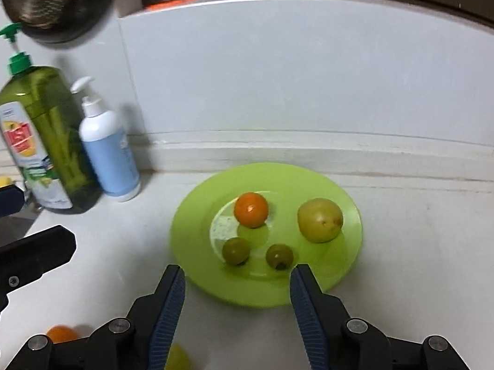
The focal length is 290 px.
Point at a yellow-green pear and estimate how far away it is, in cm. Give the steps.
Pixel: (321, 220)
Edge pixels: (297, 220), (343, 220)
Apparent size = 343 - 297 = 46 px
Actual size ~ 4.9 cm
Depth = focal length * actual size / apparent size = 290 * 4.9 / 46 = 30.9 cm
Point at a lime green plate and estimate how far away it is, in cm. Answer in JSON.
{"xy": [345, 260], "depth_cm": 27.4}
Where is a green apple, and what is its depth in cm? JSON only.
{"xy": [178, 369], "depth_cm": 19.1}
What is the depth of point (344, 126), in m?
0.376
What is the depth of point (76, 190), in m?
0.370
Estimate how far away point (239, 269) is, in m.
0.294
